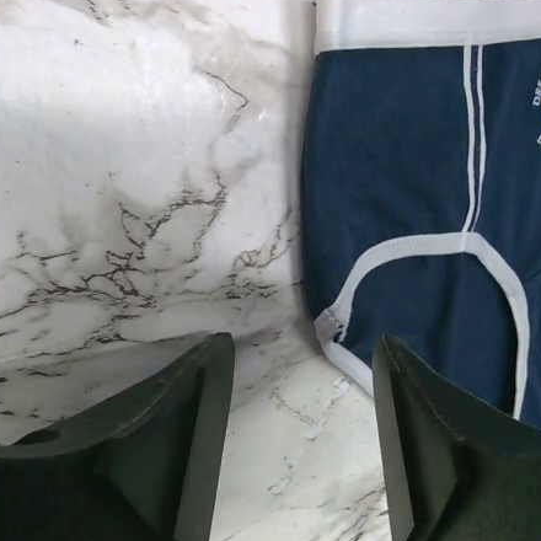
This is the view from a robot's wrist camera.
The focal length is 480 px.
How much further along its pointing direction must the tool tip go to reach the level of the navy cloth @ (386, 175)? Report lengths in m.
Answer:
Approximately 0.06 metres.
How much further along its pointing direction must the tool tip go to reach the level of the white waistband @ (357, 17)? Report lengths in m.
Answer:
Approximately 0.08 metres.
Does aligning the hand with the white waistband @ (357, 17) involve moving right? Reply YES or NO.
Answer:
YES.
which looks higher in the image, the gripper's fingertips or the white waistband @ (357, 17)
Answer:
The white waistband @ (357, 17).
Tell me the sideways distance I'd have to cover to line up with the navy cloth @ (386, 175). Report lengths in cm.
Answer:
Right: 3 centimetres.
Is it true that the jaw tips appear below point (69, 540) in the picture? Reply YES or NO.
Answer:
NO.
